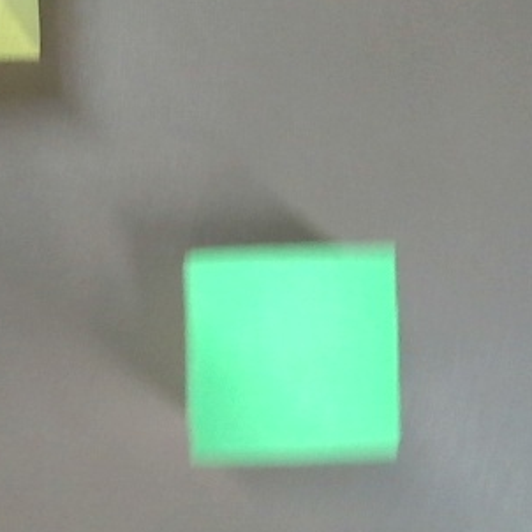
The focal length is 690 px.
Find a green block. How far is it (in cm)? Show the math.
Position in the image: (289, 323)
Opposite edges: (188, 356), (397, 352)
Apparent size = sqrt((397 - 188)^2 + (356 - 352)^2) = 209 px
Physical size ≈ 6.1 cm
Depth = focal length * physical size / apparent size = 690 * 6.1 / 209 = 20.1 cm
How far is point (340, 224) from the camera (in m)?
0.25
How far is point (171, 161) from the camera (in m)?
0.25
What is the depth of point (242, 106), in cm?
25.0
